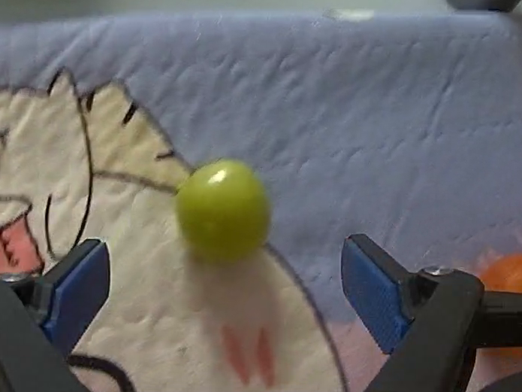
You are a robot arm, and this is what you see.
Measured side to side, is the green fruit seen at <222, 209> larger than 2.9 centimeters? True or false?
true
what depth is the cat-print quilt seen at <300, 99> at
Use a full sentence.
From the lens, the cat-print quilt seen at <300, 99> is about 33.2 centimeters away.
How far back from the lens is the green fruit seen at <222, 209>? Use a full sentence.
The camera sees the green fruit seen at <222, 209> at a depth of 25.5 centimeters.
